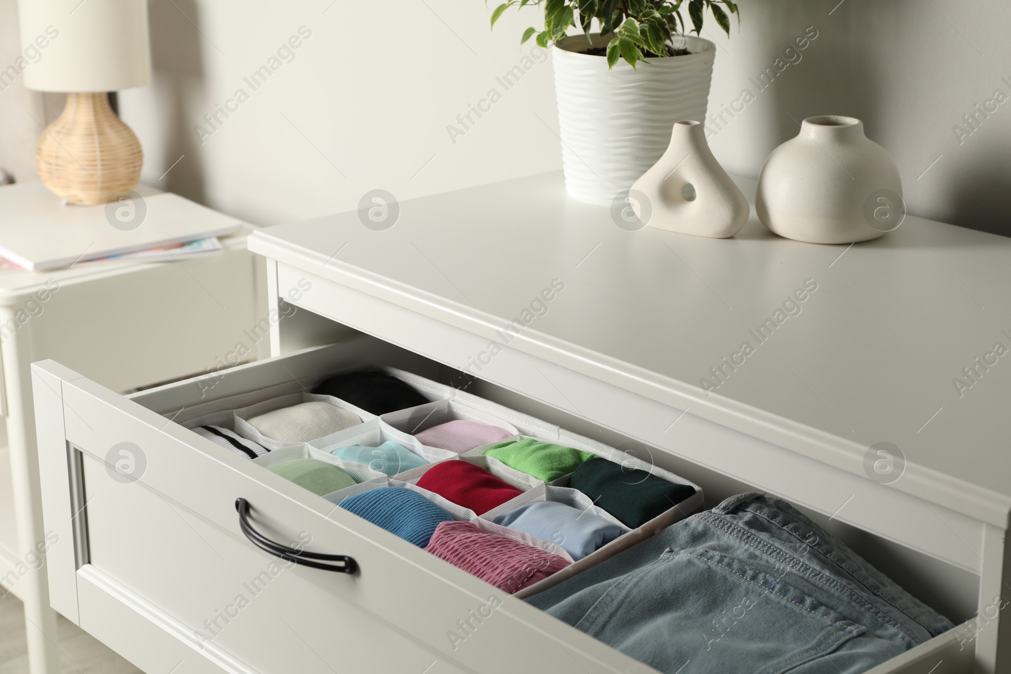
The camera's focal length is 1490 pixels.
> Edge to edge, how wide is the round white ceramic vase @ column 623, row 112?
15.7 centimetres
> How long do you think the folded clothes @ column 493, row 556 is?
9.5 centimetres
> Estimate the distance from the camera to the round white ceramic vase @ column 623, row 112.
122.8 centimetres
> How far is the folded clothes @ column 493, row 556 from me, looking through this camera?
104.3 centimetres
